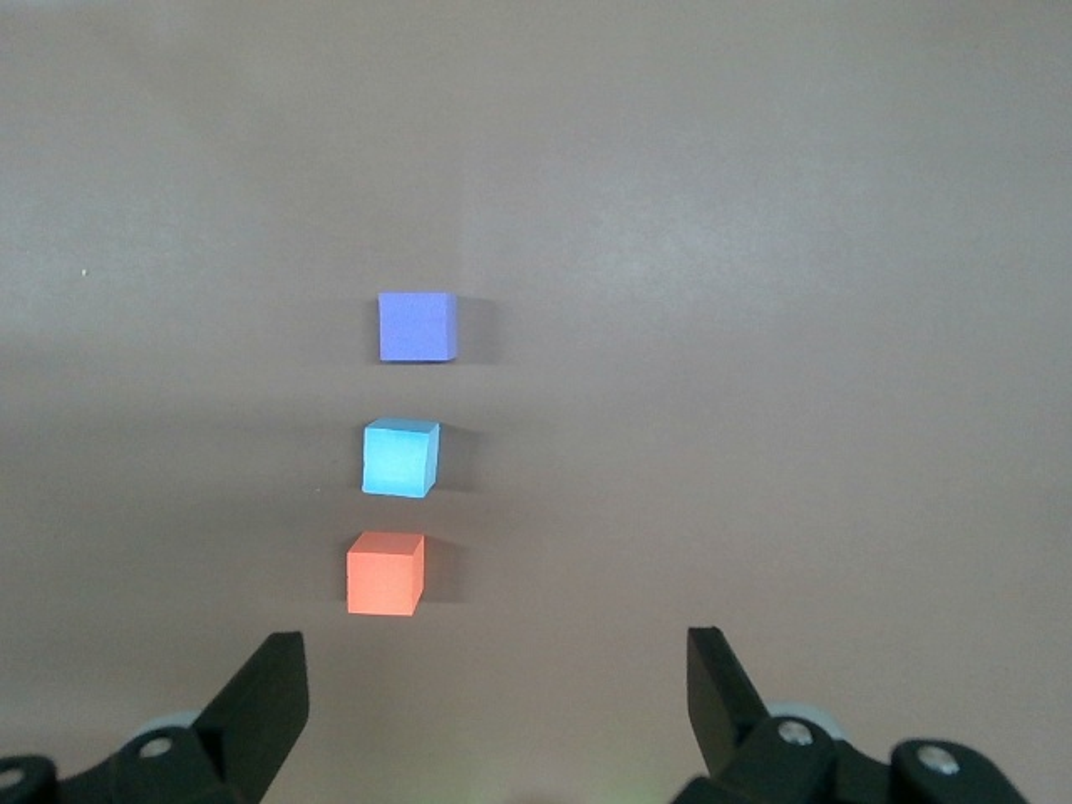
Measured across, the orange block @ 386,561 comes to 7.0 cm.
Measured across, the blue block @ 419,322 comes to 6.6 cm.
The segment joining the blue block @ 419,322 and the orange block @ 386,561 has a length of 22.7 cm.
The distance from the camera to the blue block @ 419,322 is 56.8 cm.
